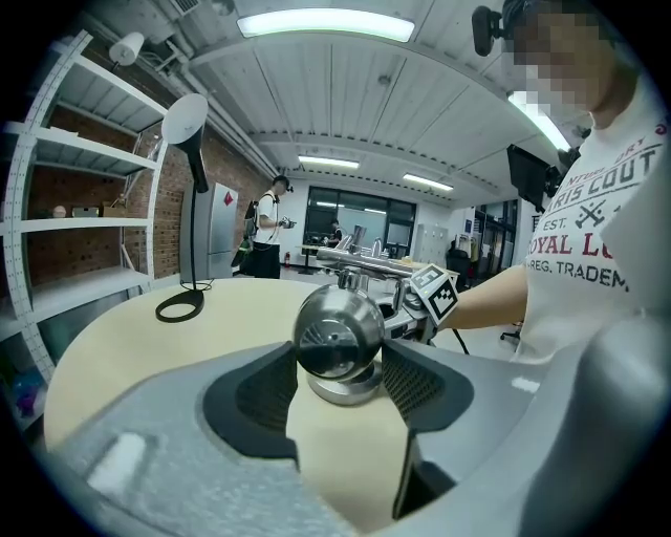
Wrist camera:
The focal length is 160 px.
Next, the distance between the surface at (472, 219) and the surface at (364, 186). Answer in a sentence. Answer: Measured point to point, the surface at (472, 219) and the surface at (364, 186) are 12.9 feet apart.
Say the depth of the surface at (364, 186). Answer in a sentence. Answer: Seen from the camera, the surface at (364, 186) lies at a depth of 13.4 feet.
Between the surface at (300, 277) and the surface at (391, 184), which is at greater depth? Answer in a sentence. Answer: In terms of distance to the camera, between the surface at (300, 277) and the surface at (391, 184) the larger belongs to the surface at (391, 184).
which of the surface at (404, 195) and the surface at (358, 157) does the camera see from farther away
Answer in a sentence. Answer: Of the surface at (404, 195) and the surface at (358, 157), the camera is farther from the surface at (404, 195).
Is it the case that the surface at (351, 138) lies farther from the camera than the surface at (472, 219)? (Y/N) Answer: N
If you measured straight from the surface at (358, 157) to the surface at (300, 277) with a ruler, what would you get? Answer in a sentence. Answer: The distance separating the surface at (358, 157) and the surface at (300, 277) is roughly 9.5 feet.
